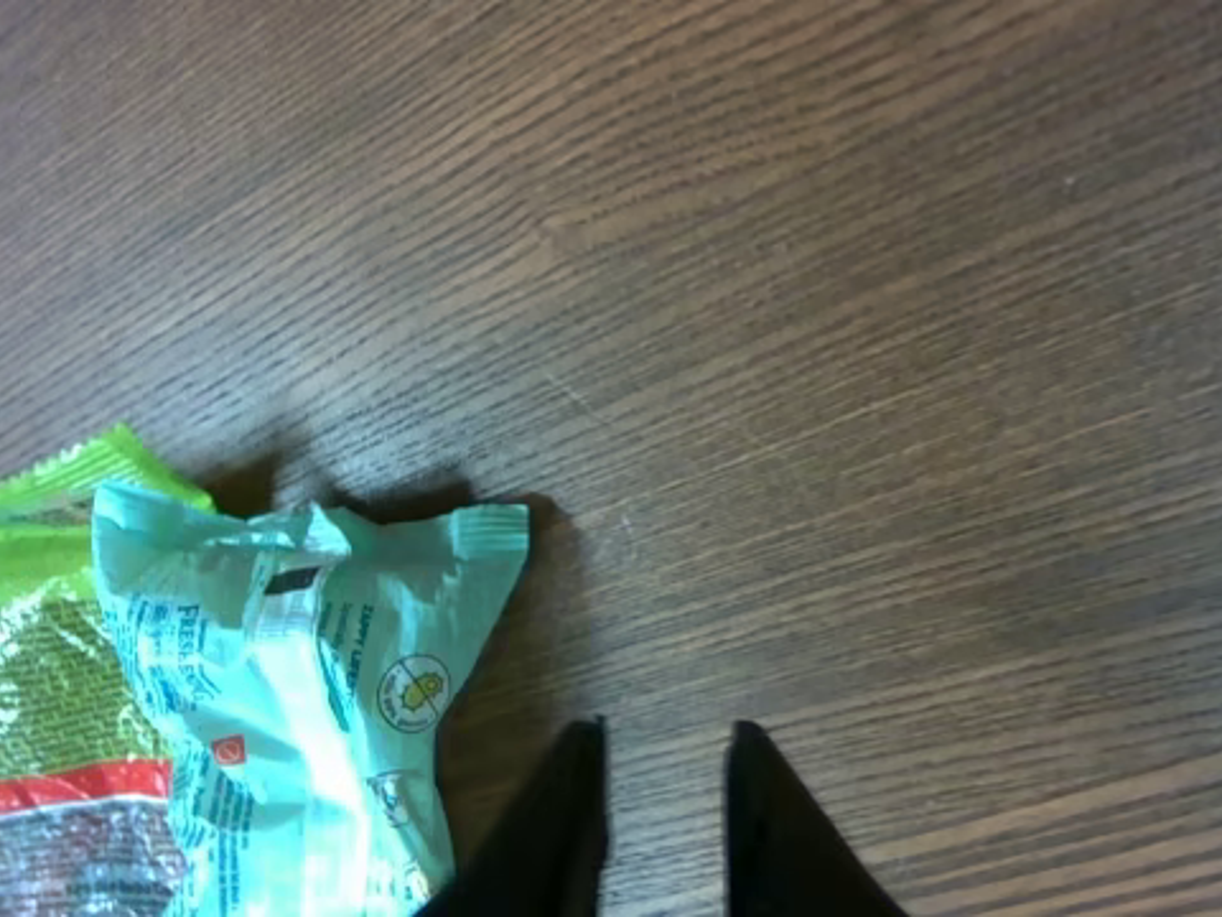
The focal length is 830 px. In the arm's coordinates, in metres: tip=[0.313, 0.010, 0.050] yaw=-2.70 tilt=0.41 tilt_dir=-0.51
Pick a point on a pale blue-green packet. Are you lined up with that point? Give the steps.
Pale blue-green packet: pixel (301, 620)
Spot straight below the gripper: (746, 610)
Error right in the picture ≈ -0.075 m
Error up in the picture ≈ 0.000 m
Picture right, in the arm's axes = (cos(yaw), sin(yaw)) = (cos(-2.70), sin(-2.70)) = (-0.904, -0.427)
Picture up, in the arm's axes = (-sin(yaw), cos(yaw)) = (0.427, -0.904)
Move = error right × picture right + error up × picture up = -0.075 × (-0.904, -0.427) + 0.000 × (0.427, -0.904) = (0.068, 0.032) m
Target = tip + move = (0.313, 0.010) + (0.068, 0.032) = (0.381, 0.042) m
Distance to move = √(0.068² + 0.032²) = 0.075 m
Lined up (within 0.02 m)? 0.075 ≥ 0.02, so no
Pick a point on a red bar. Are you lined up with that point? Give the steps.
Red bar: pixel (115, 778)
Spot straight below the gripper: (746, 610)
Error right in the picture ≈ -0.132 m
Error up in the picture ≈ -0.043 m
Picture right, in the arm's axes = (cos(yaw), sin(yaw)) = (cos(-2.70), sin(-2.70)) = (-0.904, -0.427)
Picture up, in the arm's axes = (-sin(yaw), cos(yaw)) = (0.427, -0.904)
Move = error right × picture right + error up × picture up = -0.132 × (-0.904, -0.427) + (-0.043) × (0.427, -0.904) = (0.101, 0.095) m
Target = tip + move = (0.313, 0.010) + (0.101, 0.095) = (0.414, 0.105) m
Distance to move = √(0.101² + 0.095²) = 0.139 m
Lined up (within 0.02 m)? 0.139 ≥ 0.02, so no
